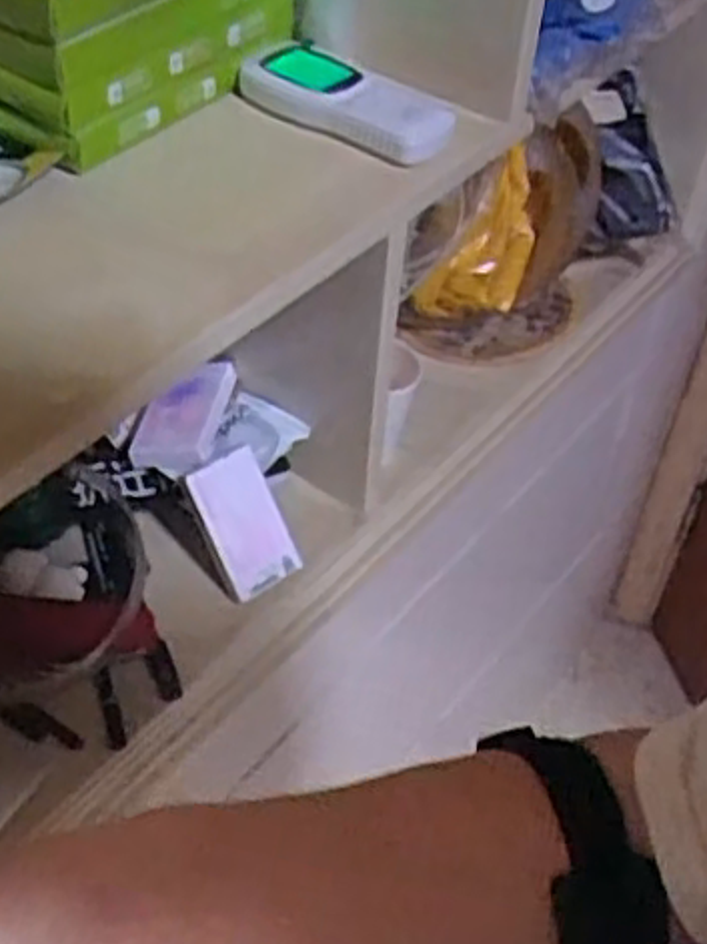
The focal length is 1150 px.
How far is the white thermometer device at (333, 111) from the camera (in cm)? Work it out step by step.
Opposite edges: (244, 62), (445, 145)
Actual size ≈ 13.0 cm
Apparent size = √((445 − 244)² + (145 − 62)²) = 217 px
Depth = focal length × actual size / apparent size = 1150 × 13.0 / 217 = 68.9 cm
